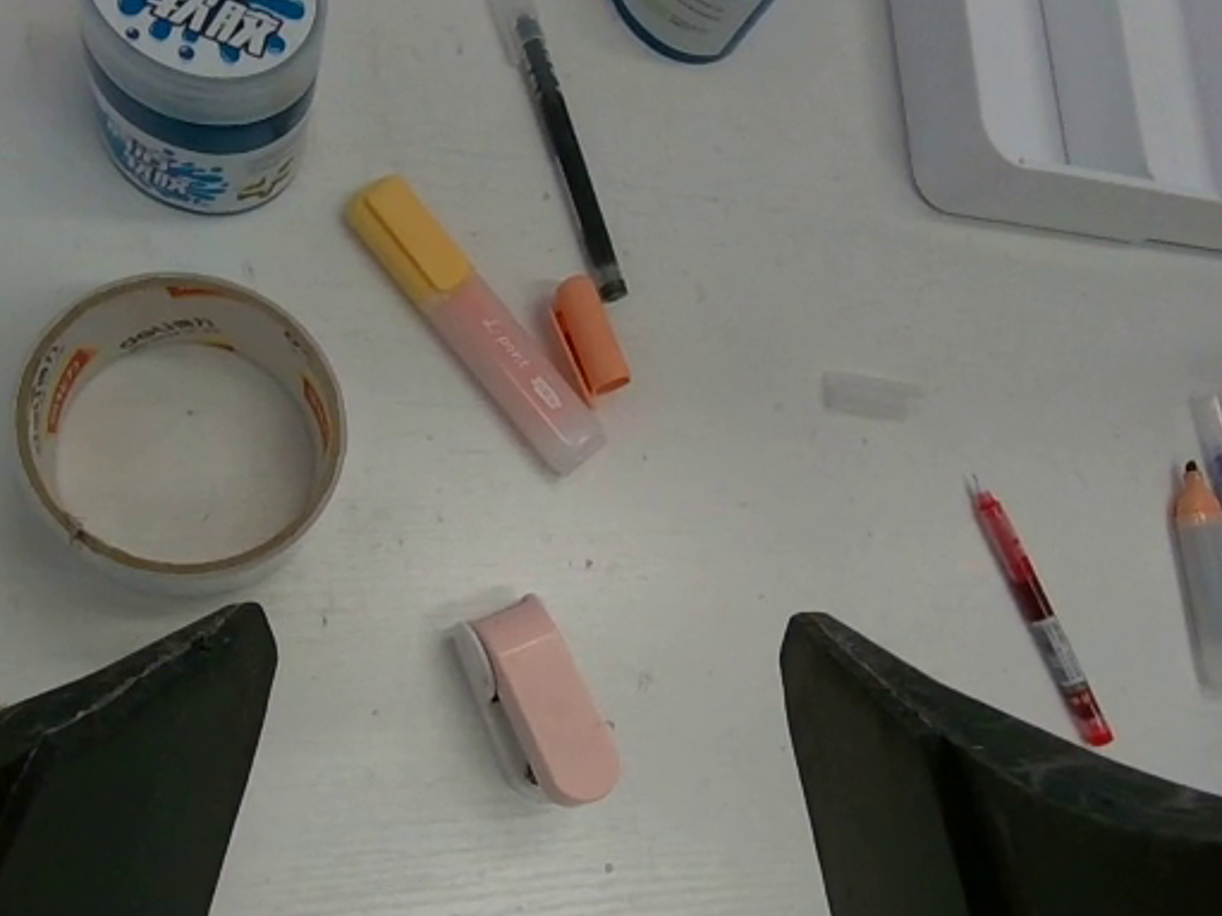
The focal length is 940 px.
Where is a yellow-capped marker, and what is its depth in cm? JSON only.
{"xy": [472, 321], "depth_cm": 31.4}
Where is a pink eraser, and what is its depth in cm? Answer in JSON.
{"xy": [546, 699], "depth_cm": 27.7}
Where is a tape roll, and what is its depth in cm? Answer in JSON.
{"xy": [182, 431], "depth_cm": 29.0}
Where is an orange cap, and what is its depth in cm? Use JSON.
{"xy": [591, 336], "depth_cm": 32.3}
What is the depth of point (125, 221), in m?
0.295
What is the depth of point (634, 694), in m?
0.325
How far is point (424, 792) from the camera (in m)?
0.296
